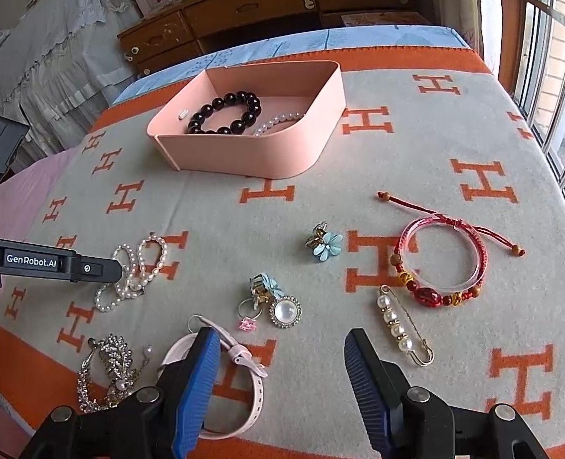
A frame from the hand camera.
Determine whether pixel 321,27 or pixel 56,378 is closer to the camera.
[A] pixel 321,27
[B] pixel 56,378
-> B
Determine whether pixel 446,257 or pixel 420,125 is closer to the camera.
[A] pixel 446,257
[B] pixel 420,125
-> A
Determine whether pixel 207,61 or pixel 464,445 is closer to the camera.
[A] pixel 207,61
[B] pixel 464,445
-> B
